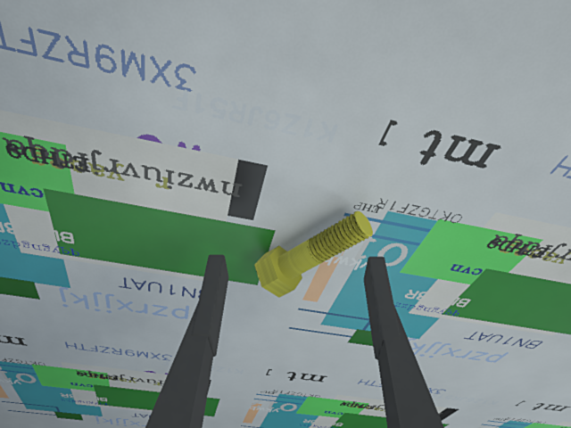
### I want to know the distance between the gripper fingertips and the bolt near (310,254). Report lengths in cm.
roughly 1.2 cm

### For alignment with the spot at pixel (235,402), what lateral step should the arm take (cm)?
left: 4.5 cm

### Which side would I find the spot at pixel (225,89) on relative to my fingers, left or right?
left

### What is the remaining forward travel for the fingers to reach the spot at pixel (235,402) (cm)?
roughly 2.3 cm

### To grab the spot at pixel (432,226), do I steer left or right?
right

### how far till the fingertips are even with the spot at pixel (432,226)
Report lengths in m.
roughly 0.024 m

